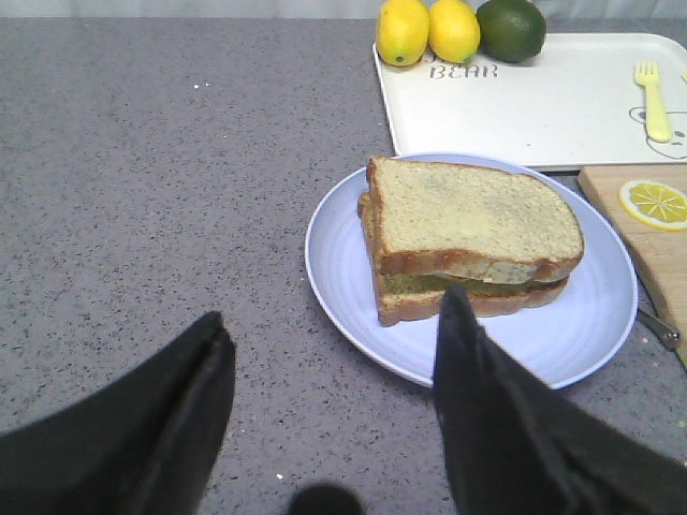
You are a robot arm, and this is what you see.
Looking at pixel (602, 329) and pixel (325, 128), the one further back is pixel (325, 128).
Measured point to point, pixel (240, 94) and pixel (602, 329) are 42.0cm apart.
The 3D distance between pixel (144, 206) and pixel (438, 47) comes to 37.6cm.
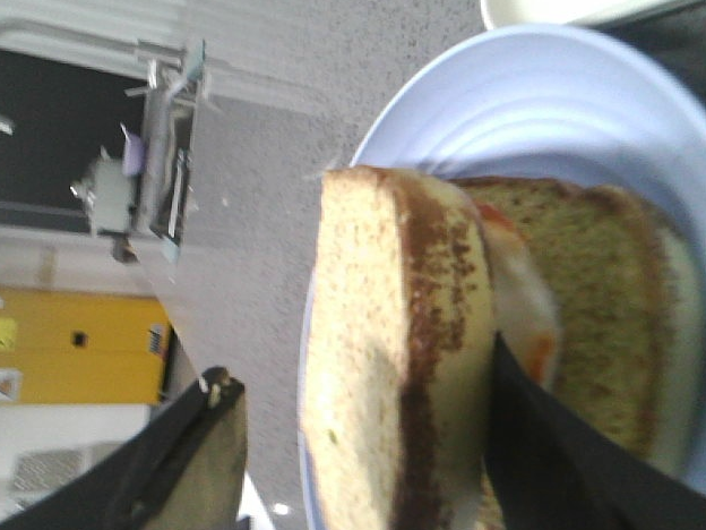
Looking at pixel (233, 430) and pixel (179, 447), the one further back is pixel (233, 430).
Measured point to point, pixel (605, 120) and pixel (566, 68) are 1.8cm apart.
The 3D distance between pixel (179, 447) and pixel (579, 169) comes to 15.0cm.
